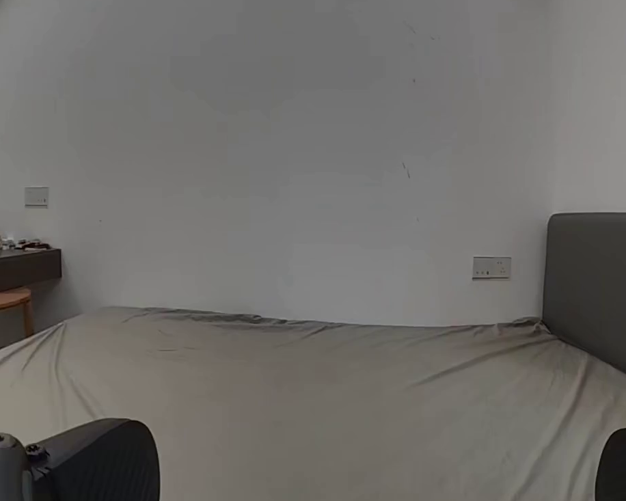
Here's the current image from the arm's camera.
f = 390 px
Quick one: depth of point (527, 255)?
approximately 1508 mm
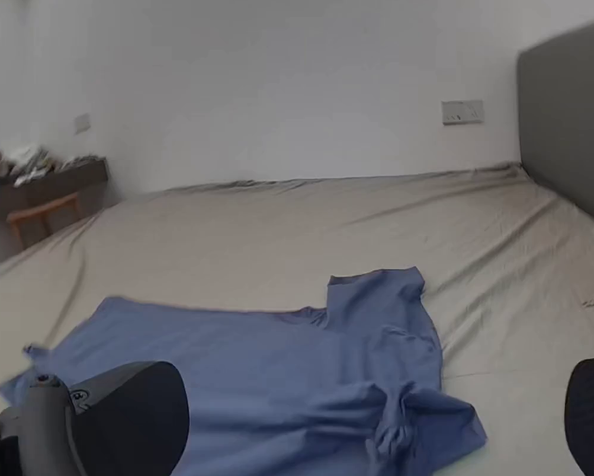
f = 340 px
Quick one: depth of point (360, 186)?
approximately 1274 mm
